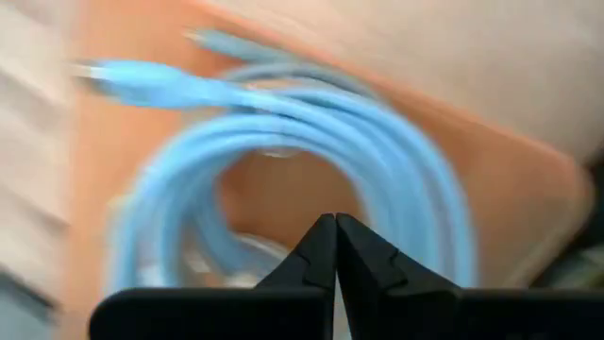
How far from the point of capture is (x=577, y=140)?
151mm

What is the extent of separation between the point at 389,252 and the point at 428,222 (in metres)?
0.09

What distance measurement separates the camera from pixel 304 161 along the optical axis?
0.564 ft

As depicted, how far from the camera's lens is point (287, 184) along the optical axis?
0.18 m

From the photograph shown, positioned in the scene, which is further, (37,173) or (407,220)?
(37,173)

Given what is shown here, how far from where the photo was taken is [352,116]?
0.14 m

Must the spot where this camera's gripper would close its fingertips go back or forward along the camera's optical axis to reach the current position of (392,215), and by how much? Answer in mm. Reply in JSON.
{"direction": "forward", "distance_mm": 40}

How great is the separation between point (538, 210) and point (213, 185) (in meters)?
0.17

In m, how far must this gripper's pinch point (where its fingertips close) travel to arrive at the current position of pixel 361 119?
0.06

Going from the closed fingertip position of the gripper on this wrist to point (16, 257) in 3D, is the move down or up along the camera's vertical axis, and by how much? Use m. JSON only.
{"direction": "down", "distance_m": 0.062}

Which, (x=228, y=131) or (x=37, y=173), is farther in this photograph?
(x=37, y=173)

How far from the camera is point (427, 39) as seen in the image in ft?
0.49

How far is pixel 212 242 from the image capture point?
0.572 ft

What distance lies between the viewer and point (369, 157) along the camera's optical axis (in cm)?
14.4

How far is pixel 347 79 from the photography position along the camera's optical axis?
0.16m

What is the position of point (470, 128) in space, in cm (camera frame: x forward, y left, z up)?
(15.6, -8.6, 2.3)

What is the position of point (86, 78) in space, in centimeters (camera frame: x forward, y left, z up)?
(19.8, 14.3, 6.2)

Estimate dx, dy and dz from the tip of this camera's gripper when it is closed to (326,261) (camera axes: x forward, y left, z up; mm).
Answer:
(-40, 5, -2)

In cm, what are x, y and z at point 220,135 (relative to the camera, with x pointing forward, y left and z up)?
(14.6, 4.0, 1.8)

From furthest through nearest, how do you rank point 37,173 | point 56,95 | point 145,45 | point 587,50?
1. point 37,173
2. point 56,95
3. point 145,45
4. point 587,50

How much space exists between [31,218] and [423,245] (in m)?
0.32

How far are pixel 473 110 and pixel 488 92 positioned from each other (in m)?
0.01

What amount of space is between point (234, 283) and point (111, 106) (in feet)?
0.46

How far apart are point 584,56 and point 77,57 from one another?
28.2cm

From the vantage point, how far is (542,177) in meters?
0.16

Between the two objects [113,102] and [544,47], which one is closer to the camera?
[544,47]

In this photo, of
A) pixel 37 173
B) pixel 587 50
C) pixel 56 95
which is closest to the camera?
pixel 587 50
